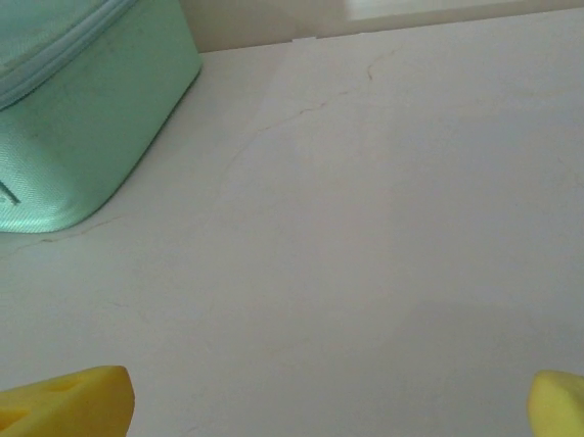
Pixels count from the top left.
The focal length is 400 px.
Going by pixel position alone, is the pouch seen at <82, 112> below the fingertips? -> No
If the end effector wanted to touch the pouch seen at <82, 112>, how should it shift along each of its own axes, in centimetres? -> Left 14.3 cm, up 3.7 cm, forward 16.9 cm
